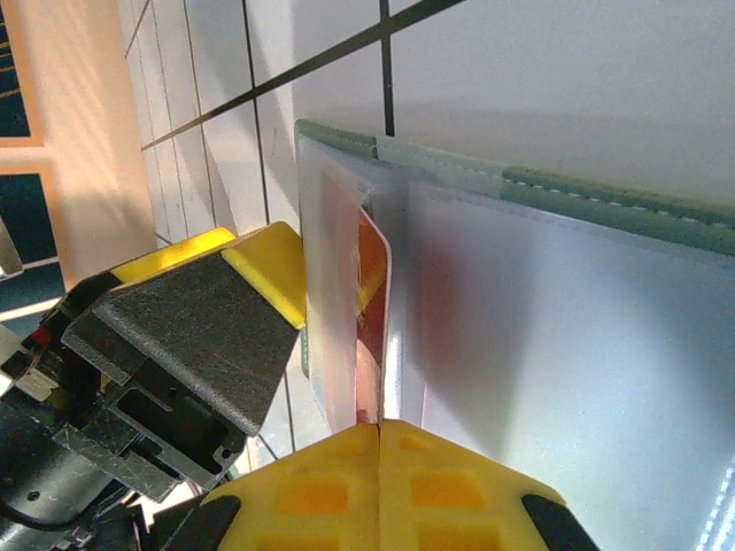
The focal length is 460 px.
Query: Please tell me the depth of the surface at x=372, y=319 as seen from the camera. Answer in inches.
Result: 4.3 inches
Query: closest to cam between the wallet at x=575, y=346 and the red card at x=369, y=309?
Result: the wallet
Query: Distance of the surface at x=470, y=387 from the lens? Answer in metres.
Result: 0.108 metres
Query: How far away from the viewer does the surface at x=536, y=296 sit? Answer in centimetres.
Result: 8.7 centimetres
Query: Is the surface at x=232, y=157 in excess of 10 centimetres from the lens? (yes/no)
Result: yes
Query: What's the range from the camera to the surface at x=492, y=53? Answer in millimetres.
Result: 86 millimetres
